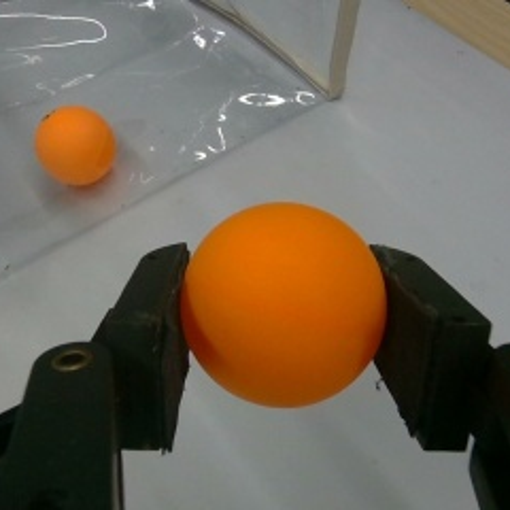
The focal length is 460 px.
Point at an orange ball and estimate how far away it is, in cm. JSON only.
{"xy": [281, 292], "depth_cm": 6.7}
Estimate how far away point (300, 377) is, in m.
0.068
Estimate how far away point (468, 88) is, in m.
0.289
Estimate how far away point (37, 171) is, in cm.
25.7
